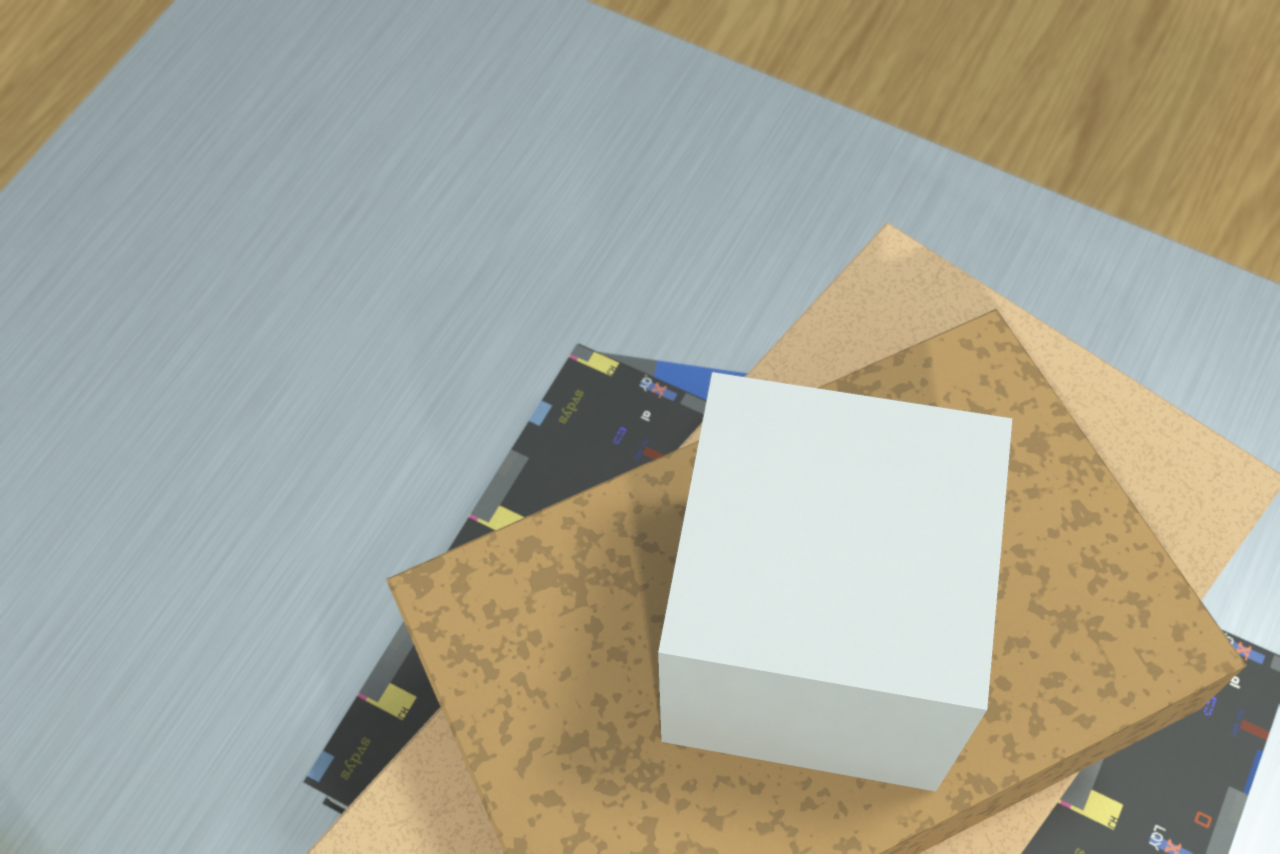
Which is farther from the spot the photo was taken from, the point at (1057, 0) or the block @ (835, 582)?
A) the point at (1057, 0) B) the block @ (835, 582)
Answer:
A
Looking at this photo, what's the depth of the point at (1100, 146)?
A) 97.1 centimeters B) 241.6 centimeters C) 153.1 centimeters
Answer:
C
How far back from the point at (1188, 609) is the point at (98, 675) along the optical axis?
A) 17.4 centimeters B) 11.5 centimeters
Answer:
B
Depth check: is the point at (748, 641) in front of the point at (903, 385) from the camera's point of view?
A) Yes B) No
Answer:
A
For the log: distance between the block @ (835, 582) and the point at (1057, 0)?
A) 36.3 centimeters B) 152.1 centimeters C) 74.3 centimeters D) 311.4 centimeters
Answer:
B
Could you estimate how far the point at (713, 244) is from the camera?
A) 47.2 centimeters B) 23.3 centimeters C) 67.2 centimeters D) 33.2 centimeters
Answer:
A
